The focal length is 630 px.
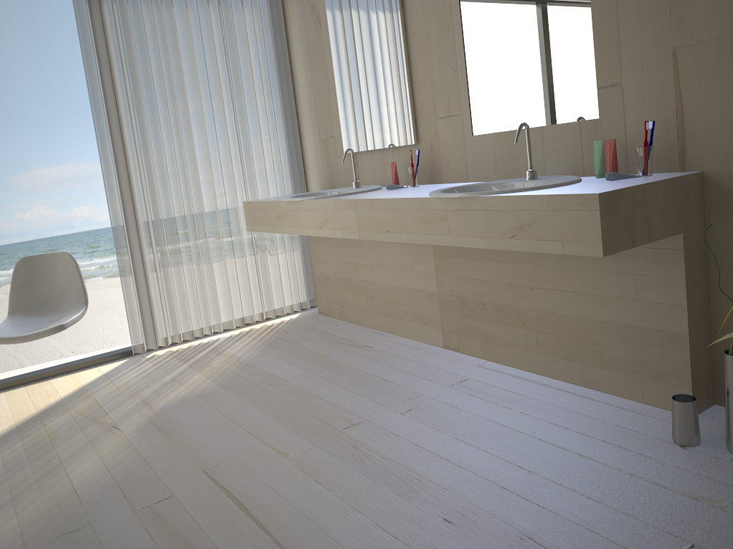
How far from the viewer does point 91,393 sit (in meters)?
3.04

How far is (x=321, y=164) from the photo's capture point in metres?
3.91

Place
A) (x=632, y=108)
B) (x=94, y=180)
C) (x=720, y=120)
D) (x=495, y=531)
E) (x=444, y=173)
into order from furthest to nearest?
(x=94, y=180)
(x=444, y=173)
(x=632, y=108)
(x=720, y=120)
(x=495, y=531)

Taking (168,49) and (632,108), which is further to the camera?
(168,49)

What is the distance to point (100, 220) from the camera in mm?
12820

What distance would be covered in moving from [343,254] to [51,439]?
1740mm

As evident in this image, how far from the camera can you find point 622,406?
220 cm

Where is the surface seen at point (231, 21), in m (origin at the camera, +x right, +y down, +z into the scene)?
(-0.79, -1.48, 3.62)

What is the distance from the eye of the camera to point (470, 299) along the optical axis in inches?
111

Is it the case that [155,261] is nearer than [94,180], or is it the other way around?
[155,261]

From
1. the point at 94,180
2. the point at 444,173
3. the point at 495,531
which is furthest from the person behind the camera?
the point at 94,180

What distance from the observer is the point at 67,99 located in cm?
1230

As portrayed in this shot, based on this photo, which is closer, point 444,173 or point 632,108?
point 632,108

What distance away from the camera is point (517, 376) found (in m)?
2.59

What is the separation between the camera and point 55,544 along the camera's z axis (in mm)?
1791

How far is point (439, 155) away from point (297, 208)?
2.45 ft

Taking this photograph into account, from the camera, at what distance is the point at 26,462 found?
2.35 m

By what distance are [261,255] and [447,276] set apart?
55.6 inches

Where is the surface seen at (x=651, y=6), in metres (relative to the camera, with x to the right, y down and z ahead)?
(0.92, -0.87, 2.00)

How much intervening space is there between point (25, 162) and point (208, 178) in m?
10.3

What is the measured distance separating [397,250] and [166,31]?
5.89 ft

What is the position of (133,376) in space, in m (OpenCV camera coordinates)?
(-1.17, 0.51, 3.22)

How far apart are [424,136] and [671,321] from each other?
57.9 inches
